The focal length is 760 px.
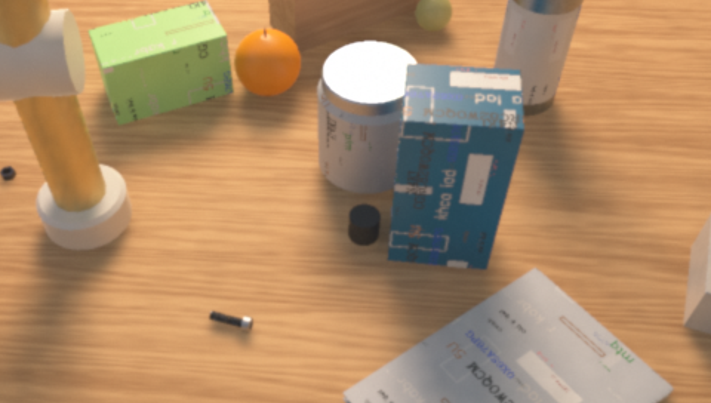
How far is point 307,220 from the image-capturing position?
0.673 m

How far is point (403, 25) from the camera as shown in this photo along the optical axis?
868 mm

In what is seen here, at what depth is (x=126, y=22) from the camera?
2.443 feet

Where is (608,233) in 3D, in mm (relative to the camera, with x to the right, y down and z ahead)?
(214, 28, 673)

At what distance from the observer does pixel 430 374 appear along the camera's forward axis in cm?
56.4

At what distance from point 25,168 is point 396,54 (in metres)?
0.367

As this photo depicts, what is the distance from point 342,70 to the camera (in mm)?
642

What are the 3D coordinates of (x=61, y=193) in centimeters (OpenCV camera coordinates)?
(-24.3, -0.7, 60.8)

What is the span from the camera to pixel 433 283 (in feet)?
2.070

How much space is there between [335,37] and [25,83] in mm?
405

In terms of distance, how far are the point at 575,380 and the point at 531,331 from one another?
0.048 meters

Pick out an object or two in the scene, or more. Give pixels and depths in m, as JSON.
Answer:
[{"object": "box", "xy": [163, 61], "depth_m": 0.721}]

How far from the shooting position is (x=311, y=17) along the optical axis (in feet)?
2.656

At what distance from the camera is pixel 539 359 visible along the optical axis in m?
0.576
